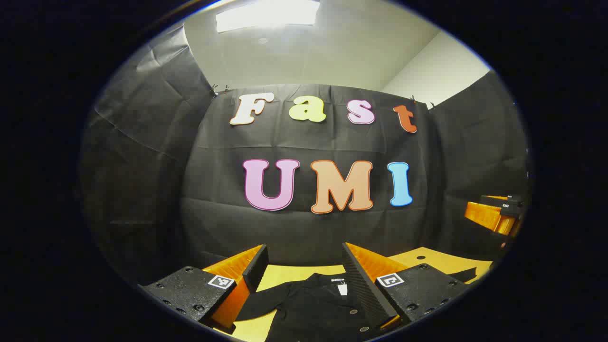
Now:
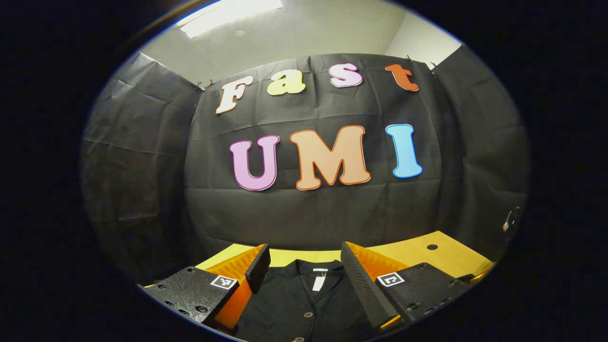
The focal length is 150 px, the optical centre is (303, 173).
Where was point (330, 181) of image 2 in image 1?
[341, 207]
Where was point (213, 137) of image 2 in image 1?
[224, 148]
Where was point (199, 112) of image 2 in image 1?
[209, 118]
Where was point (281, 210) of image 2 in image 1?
[293, 230]
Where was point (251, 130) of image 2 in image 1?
[270, 150]
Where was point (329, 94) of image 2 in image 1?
[345, 129]
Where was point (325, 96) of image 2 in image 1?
[342, 130]
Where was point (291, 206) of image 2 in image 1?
[303, 227]
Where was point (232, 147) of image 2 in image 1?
[245, 163]
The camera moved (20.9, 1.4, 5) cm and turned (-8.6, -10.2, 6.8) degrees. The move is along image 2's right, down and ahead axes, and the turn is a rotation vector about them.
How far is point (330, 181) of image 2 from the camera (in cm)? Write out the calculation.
Same point in image 1: (341, 207)
Lens distortion: too large to triangulate
Depth ~ 63.2 cm
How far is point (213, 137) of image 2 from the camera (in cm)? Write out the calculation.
Same point in image 1: (224, 148)
Lens distortion: too large to triangulate
Depth ~ 79.3 cm
